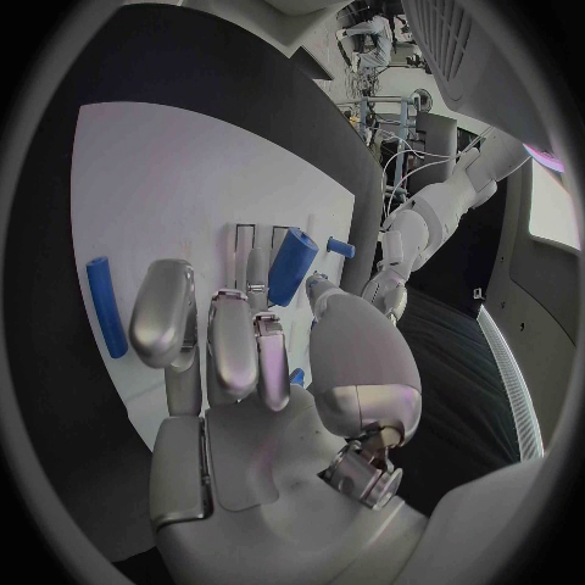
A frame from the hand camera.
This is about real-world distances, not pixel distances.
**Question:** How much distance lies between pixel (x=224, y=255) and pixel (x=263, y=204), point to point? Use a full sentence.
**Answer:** The estimated distance from pixel (x=263, y=204) to pixel (x=224, y=255) is 55 mm.

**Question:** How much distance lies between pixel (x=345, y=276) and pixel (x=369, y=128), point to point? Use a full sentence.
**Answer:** The estimated distance from pixel (x=369, y=128) to pixel (x=345, y=276) is 1342 mm.

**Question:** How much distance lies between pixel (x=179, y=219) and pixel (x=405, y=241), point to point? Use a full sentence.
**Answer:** The estimated distance from pixel (x=405, y=241) to pixel (x=179, y=219) is 343 mm.

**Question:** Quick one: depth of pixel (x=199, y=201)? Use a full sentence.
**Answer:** The estimated depth of pixel (x=199, y=201) from the camera is 104 mm.

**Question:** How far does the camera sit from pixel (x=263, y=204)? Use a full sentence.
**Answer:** Judging by eye, pixel (x=263, y=204) is 148 mm from the camera.

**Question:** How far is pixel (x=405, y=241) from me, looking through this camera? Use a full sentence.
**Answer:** The depth of pixel (x=405, y=241) is 261 mm.

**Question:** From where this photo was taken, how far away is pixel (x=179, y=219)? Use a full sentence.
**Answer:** From the lens, pixel (x=179, y=219) is about 97 mm away.

